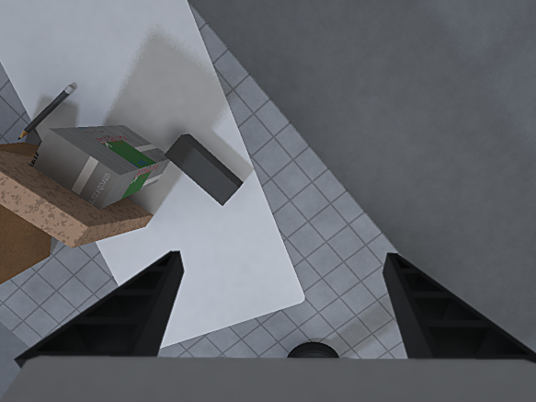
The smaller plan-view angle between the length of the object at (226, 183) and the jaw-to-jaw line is 43°.
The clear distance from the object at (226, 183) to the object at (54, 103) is 14.9 centimetres.
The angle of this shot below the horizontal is 75°.
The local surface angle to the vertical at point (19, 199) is 72°.
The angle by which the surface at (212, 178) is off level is 0°.
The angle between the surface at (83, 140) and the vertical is 0°.
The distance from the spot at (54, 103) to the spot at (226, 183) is 25.2 centimetres.
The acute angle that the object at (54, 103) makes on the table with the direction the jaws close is 40°.
